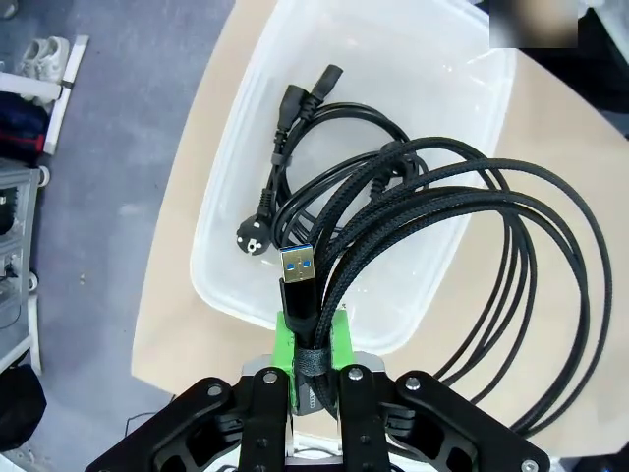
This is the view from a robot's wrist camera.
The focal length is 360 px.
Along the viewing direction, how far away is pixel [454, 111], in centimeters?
33.4 centimeters
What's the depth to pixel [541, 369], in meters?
0.469 meters
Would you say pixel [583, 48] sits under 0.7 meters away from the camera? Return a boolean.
True
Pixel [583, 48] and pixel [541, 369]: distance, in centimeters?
53.6 centimeters
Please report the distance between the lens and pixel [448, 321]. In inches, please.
17.2 inches
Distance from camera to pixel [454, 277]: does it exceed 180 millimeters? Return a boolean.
True
